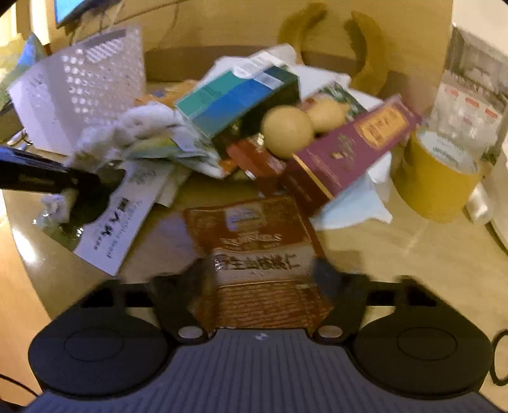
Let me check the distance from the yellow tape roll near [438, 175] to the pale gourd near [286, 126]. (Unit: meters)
I'd say 0.142 m.
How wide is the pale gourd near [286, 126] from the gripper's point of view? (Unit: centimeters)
Close to 4.2 cm.
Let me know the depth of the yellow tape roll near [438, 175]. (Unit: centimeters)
Depth: 16.6 cm.
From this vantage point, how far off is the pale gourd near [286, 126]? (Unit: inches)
The camera is 6.7 in from the pale gourd near [286, 126].
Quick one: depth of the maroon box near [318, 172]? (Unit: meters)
About 0.162 m.
